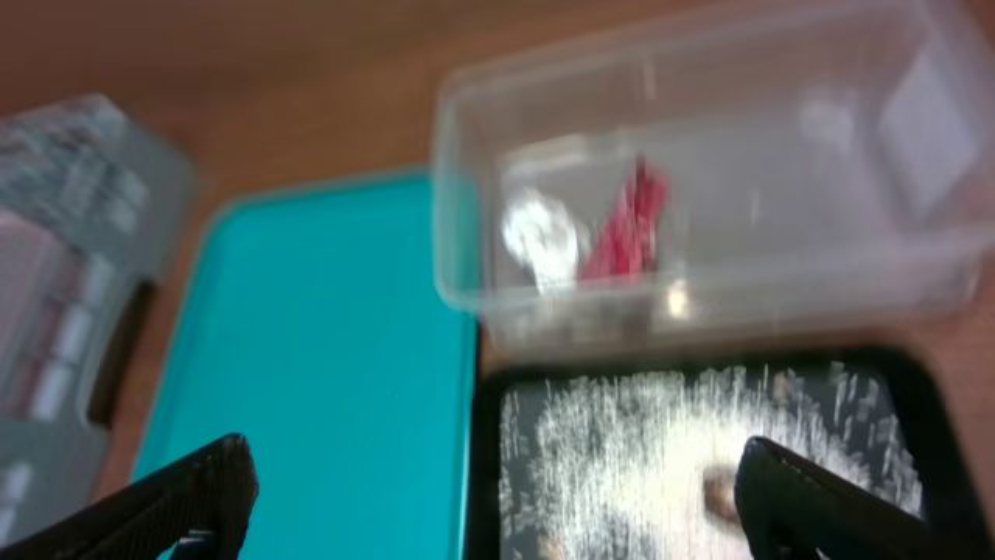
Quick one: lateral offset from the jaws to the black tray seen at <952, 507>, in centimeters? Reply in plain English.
Lining my fingers up with the black tray seen at <952, 507> takes a sideways move of 24.8 cm right.
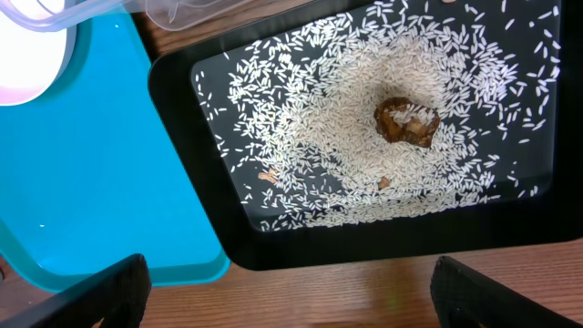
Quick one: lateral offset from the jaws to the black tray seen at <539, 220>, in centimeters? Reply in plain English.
Lining my fingers up with the black tray seen at <539, 220> takes a sideways move of 18.5 cm right.
